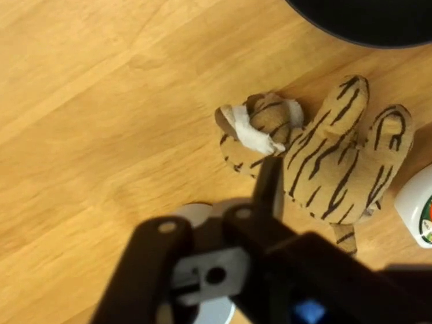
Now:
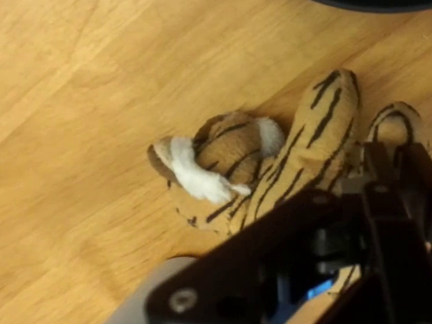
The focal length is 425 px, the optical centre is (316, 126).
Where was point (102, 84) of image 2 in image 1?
[153, 67]
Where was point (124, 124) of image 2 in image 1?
[166, 99]
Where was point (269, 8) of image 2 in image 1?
[287, 27]
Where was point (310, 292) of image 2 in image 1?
on the gripper
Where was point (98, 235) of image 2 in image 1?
[131, 182]
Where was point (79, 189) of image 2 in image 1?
[121, 145]
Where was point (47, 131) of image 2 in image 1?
[103, 98]
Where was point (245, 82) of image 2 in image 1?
[262, 77]
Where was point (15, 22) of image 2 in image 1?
[92, 14]
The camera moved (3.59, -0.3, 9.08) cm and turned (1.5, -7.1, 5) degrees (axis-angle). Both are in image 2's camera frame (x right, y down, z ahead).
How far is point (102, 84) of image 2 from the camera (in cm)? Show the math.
Same point in image 1: (153, 67)
Lens distortion: small
With the camera's turn undone = (153, 67) rotated by (-1.5, 7.1, -5) degrees = (207, 92)
Parallax in x = 207 - 102 = 105 px
Pixels from centre = 207 - 316 = -109 px
Depth = (focal length · move right - pixels from centre · move ahead) / parallax = (425 · 3.59 - (-109) · 9.08) / 105 = (1525.75 - (-989.72)) / 105 = 2515.47 / 105 = 24.0 cm
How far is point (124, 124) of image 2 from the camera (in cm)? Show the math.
Same point in image 1: (166, 99)
Lens distortion: small
With the camera's turn undone = (166, 99) rotated by (-1.5, 7.1, -5) degrees = (222, 121)
Parallax in x = 222 - 124 = 98 px
Pixels from centre = 222 - 316 = -94 px
Depth = (focal length · move right - pixels from centre · move ahead) / parallax = (425 · 3.59 - (-94) · 9.08) / 98 = (1525.75 - (-853.52)) / 98 = 2379.27 / 98 = 24.3 cm
